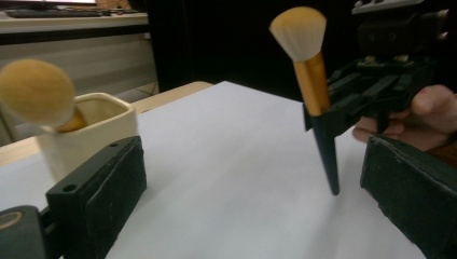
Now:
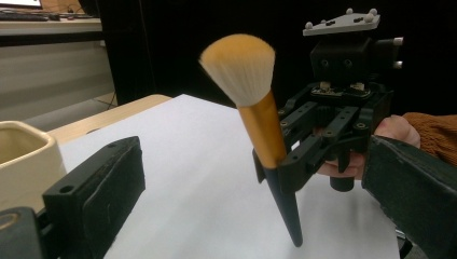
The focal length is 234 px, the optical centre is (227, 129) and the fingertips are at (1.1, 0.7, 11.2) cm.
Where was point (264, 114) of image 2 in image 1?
[315, 69]
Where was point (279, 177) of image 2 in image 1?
[323, 123]
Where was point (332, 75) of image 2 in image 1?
[377, 48]
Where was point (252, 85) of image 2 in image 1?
[307, 43]
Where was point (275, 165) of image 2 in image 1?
[320, 113]
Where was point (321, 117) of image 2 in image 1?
[364, 85]
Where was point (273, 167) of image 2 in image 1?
[318, 115]
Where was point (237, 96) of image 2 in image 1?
[295, 52]
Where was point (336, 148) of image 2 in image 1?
[375, 106]
